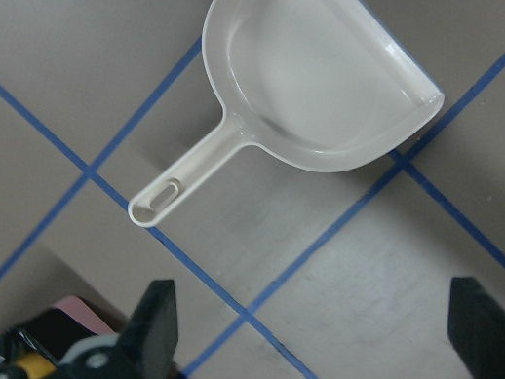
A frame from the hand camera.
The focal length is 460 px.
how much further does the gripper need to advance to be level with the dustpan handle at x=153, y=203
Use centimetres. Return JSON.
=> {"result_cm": 24.5}
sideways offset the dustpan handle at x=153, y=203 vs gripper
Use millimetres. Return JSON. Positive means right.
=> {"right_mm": -131}
